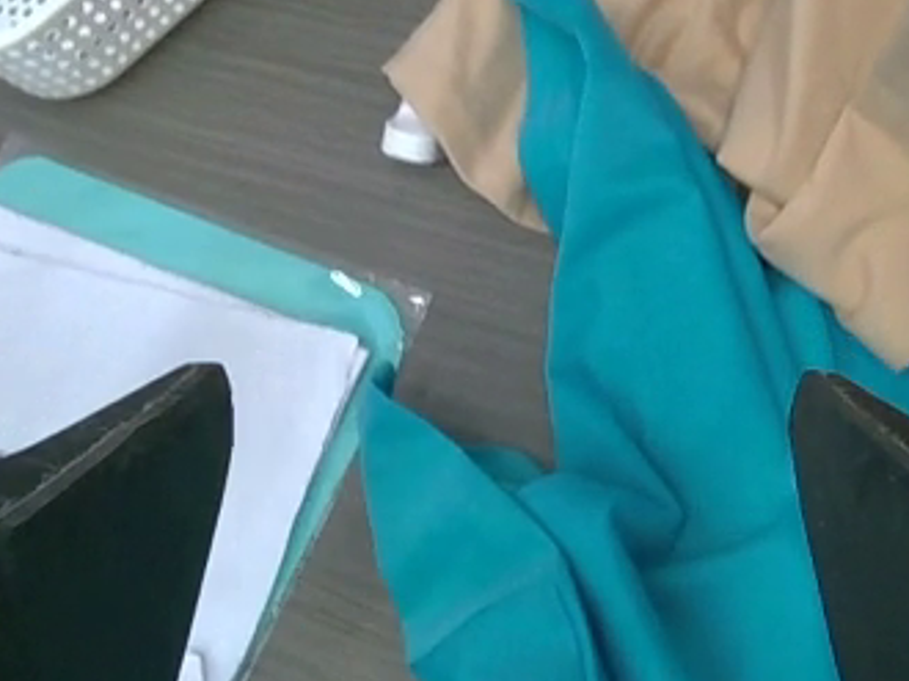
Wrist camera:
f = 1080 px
To be level with the cloth at <615, 629>, the gripper must still advance 6.3 cm.
To reach the cloth at <615, 629>, the hand has to go right.
